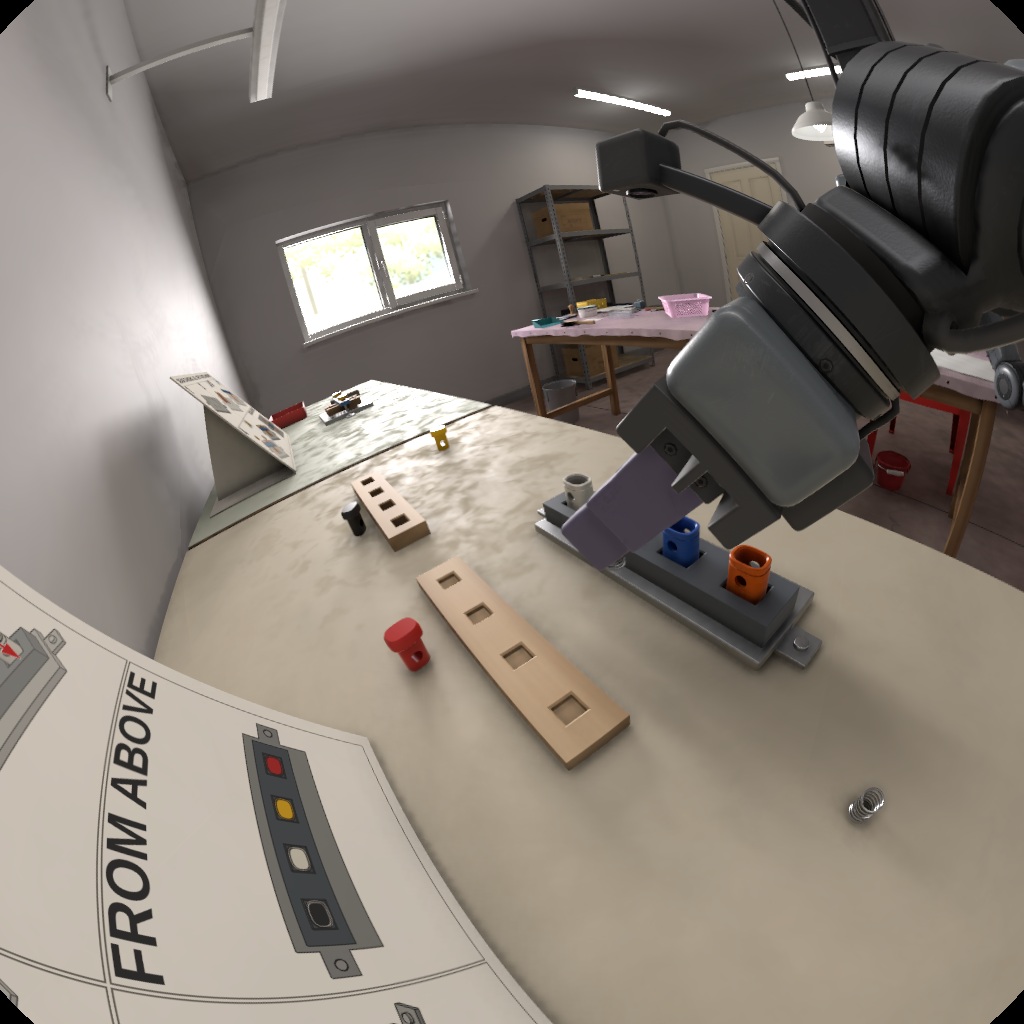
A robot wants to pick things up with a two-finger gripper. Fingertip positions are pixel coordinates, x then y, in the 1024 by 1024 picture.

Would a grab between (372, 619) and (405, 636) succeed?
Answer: No

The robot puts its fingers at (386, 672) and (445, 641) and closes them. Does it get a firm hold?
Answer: Yes

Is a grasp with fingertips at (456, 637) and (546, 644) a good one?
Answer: No

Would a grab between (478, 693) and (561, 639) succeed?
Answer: Yes

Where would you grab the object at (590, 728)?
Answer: [[457, 666], [538, 617]]

